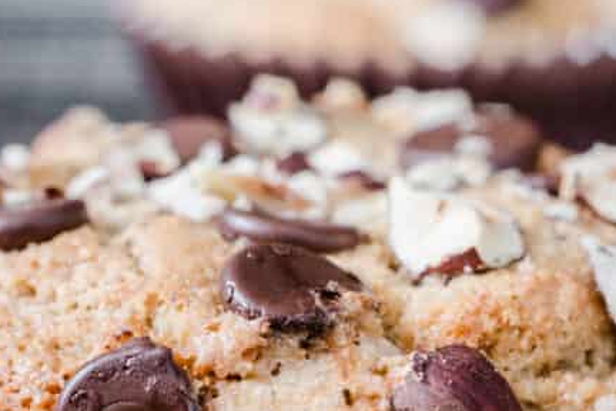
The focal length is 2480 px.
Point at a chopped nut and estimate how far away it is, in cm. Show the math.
Location: (448, 230)
Edges: (391, 216), (524, 247)
Span in pixels = √((524 − 391)² + (247 − 216)²) = 137 px
Actual span ≈ 1.1 cm
Distance = focal length × actual span ÷ span in pixels = 2480 × 1.1 ÷ 137 = 19.9 cm
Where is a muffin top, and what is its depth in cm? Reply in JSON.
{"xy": [298, 311], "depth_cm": 18.7}
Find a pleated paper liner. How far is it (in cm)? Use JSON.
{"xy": [518, 83], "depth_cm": 30.0}
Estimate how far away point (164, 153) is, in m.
0.214
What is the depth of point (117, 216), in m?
0.203
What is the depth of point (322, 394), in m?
0.185
